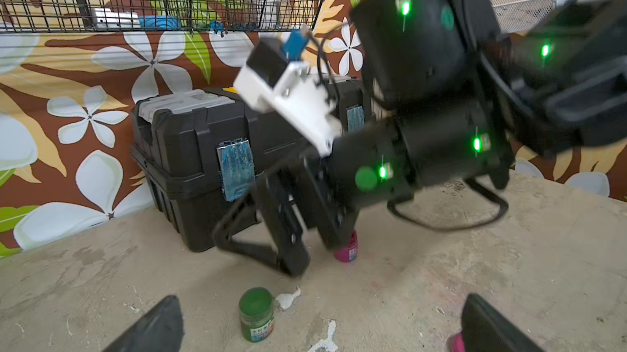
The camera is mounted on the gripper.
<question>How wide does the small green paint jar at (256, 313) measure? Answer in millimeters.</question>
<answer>33 mm</answer>
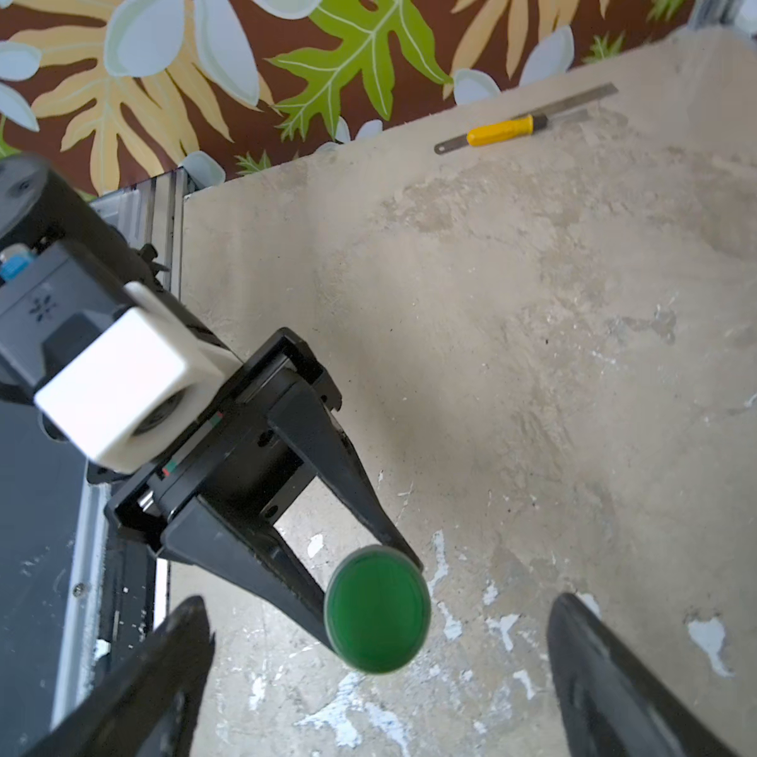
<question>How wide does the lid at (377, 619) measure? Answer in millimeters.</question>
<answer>33 mm</answer>
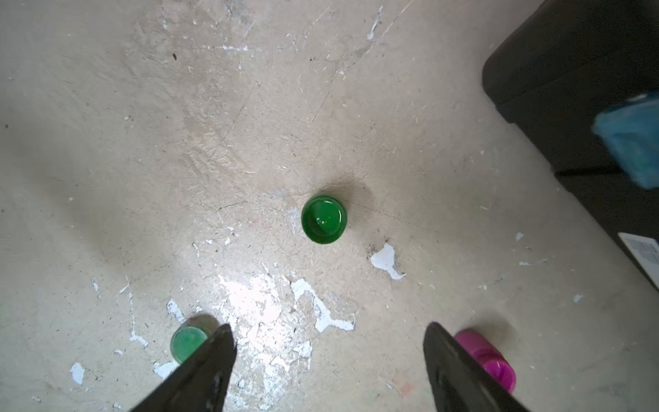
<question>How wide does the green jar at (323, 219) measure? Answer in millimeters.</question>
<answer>31 mm</answer>
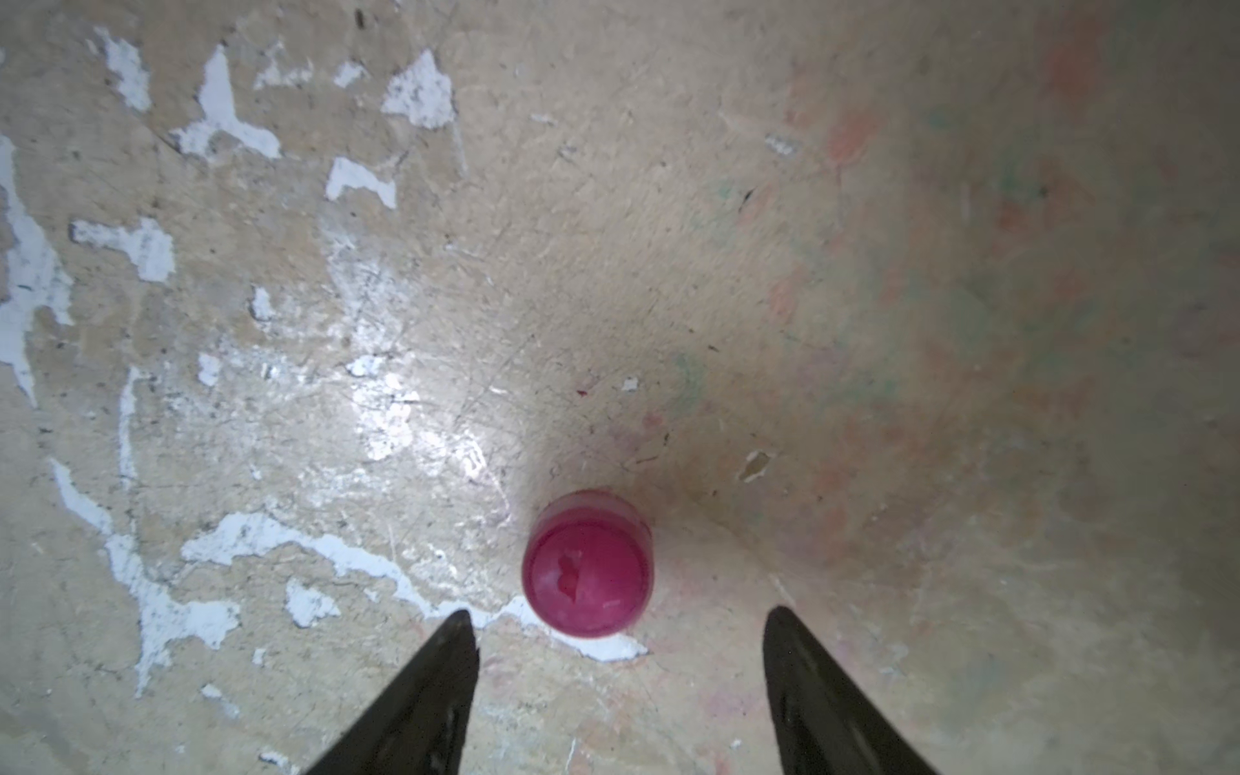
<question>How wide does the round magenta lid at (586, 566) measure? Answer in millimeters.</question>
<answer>33 mm</answer>
